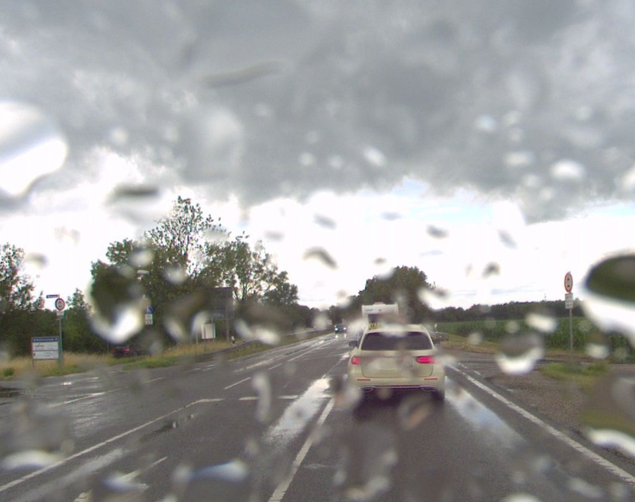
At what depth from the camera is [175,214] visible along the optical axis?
47.8 metres

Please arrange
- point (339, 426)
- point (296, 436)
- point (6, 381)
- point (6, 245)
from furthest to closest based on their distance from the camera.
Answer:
point (6, 245), point (6, 381), point (339, 426), point (296, 436)

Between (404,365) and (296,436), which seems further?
(404,365)

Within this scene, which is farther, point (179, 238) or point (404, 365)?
point (179, 238)

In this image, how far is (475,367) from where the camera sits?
58.2 feet

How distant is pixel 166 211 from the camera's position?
148 feet

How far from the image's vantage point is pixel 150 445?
768 cm

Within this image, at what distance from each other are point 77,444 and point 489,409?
6.39 m

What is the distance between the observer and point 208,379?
17511 mm

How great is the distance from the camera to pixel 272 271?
6064 cm

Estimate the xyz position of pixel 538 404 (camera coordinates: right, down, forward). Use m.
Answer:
(4.14, 2.79, 10.10)

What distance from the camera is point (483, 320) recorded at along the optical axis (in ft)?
219

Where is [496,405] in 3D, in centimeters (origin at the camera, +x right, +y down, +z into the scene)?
(315, 266, 958)

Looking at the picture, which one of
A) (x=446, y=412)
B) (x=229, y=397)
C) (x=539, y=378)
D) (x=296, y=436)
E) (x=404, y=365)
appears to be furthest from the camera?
(x=539, y=378)

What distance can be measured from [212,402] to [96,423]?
7.70 feet

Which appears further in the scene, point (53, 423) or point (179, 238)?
point (179, 238)

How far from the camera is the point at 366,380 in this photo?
32.5 feet

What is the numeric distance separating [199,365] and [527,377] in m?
16.1

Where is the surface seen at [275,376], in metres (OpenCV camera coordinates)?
(-1.19, 3.72, 17.00)

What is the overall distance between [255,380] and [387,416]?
7624mm

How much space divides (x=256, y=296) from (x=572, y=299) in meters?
47.4

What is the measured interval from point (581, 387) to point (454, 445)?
23.0 feet

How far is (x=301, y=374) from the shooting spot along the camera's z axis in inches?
688
